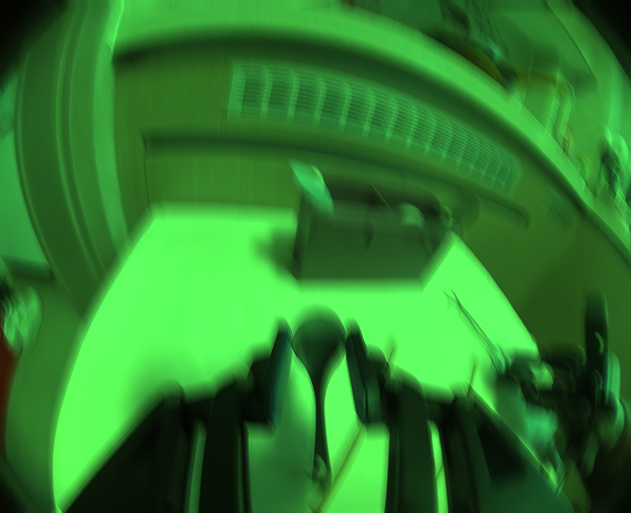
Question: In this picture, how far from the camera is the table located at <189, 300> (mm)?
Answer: 221 mm

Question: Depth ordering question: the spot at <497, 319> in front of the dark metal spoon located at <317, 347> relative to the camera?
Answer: No

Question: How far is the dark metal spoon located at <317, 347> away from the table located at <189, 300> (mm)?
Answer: 165 mm

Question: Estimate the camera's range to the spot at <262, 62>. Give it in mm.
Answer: 233 mm

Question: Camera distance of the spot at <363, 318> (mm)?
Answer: 255 mm

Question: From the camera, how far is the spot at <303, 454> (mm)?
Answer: 139 mm

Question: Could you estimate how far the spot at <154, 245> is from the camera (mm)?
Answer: 258 mm

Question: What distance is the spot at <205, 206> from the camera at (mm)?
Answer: 365 mm

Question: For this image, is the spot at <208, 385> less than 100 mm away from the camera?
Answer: No

